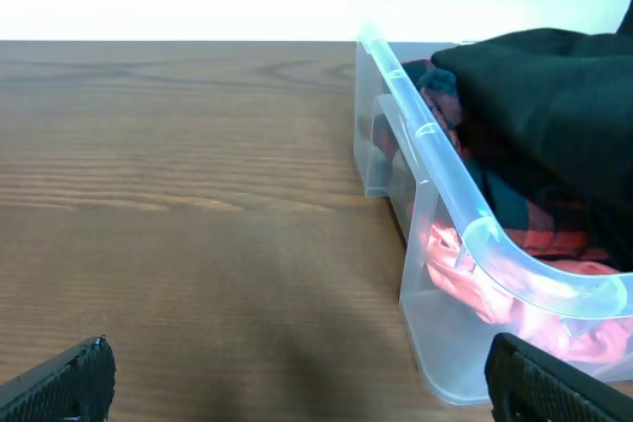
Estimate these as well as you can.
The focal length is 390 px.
the black garment at column 569, row 91 depth along approach from the fingertips: 10.3 cm.
EE-frame vertical error the black garment at column 569, row 91: Up: 4.8 cm.
TCP line-up move for the container at column 585, row 305: Right: 8.4 cm and up: 0.1 cm.
lateral correction for the black garment at column 569, row 91: Right.
